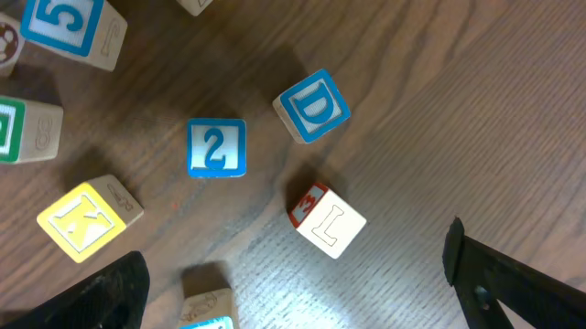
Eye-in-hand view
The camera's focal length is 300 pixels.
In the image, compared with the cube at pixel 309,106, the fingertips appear lower.
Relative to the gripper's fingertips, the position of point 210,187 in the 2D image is higher.
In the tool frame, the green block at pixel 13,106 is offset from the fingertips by 13.0 centimetres to the left, 3.8 centimetres up and 6.4 centimetres forward.
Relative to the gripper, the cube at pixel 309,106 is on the right.
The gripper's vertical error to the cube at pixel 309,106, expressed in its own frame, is 3.2 centimetres up.
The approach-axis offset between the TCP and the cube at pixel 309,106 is 8.8 centimetres.
